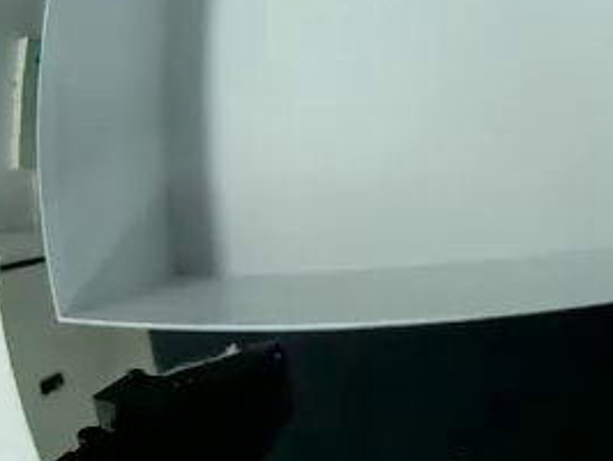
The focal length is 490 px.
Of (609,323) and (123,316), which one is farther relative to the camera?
(609,323)

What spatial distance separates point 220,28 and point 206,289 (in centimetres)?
19.9

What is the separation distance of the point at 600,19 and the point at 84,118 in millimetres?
366

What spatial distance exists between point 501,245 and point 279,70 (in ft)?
0.680

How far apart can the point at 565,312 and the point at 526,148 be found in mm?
123

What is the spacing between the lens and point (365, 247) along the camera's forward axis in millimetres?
348

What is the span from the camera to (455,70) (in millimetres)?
315

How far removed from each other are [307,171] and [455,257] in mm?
122

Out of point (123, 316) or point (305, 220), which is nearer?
point (123, 316)

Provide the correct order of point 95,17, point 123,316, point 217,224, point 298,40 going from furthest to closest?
point 217,224, point 298,40, point 95,17, point 123,316

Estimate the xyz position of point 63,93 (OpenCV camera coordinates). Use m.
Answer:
(-0.160, -0.078, 0.274)

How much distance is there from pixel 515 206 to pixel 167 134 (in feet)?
0.914

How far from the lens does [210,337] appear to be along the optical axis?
15.62 inches

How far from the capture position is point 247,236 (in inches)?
14.75

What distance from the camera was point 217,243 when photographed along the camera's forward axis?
1.258ft

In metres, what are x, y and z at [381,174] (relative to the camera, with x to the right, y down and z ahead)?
(0.053, -0.040, 0.338)

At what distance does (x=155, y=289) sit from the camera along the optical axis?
1.156 ft

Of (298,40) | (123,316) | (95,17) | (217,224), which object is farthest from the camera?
(217,224)

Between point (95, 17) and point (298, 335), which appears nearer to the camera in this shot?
point (95, 17)

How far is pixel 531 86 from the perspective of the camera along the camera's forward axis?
300 mm

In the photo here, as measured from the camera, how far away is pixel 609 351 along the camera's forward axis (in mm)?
303

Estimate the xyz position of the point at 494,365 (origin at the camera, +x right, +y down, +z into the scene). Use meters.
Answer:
(0.132, 0.102, 0.330)

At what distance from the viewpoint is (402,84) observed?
327 mm
